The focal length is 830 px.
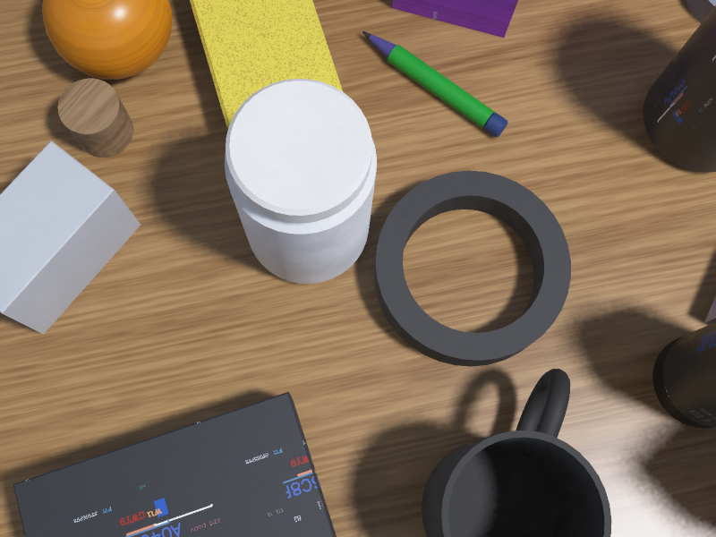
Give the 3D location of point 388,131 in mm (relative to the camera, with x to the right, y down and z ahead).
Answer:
(18, -81, 489)

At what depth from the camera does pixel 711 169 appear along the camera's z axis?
18.78 inches

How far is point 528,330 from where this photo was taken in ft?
1.433

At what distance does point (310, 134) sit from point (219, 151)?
0.140m

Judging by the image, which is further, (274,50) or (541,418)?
(274,50)

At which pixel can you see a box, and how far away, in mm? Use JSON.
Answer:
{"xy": [55, 236], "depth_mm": 406}

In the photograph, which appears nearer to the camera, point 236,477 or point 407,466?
point 236,477

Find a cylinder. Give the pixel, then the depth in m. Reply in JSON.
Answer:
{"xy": [96, 117], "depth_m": 0.450}

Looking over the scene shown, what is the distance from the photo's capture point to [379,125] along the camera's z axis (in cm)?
48.9

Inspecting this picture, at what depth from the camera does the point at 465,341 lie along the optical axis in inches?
17.10

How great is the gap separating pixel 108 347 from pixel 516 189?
9.41 inches

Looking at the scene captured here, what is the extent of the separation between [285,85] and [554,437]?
19.3 cm

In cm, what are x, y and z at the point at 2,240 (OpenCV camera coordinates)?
(-17.3, -1.4, 40.5)

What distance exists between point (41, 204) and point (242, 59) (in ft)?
0.447

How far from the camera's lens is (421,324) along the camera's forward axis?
43.6 centimetres

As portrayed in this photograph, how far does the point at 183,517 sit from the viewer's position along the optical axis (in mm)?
390

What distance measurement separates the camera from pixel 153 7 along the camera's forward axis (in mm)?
449

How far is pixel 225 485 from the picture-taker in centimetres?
39.4

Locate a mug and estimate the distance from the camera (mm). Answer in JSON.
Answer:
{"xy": [519, 480], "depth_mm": 437}

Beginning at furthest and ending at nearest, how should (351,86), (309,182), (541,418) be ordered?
(351,86)
(541,418)
(309,182)
